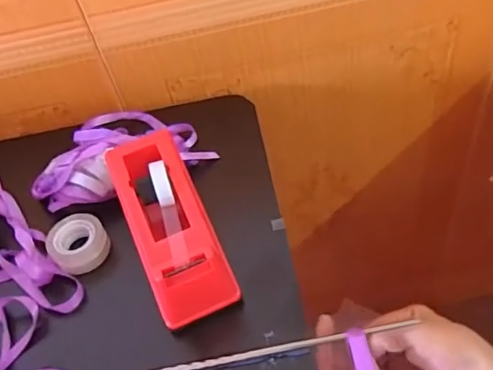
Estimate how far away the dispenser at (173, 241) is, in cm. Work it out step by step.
Endpoints: (131, 140), (206, 316)
True size ≈ 15.3 cm
Size in the image = √((206 − 131)² + (316 − 140)²) = 191 px
Focal length ≈ 520 px
Distance = focal length × true size ÷ size in the image = 520 × 15.3 ÷ 191 = 41.7 cm
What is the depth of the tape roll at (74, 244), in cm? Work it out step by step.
Endpoints: (50, 257), (102, 224)
True size ≈ 5.3 cm
Size in the image = √((102 − 50)² + (257 − 224)²) = 62 px
Distance = focal length × true size ÷ size in the image = 520 × 5.3 ÷ 62 = 44.5 cm
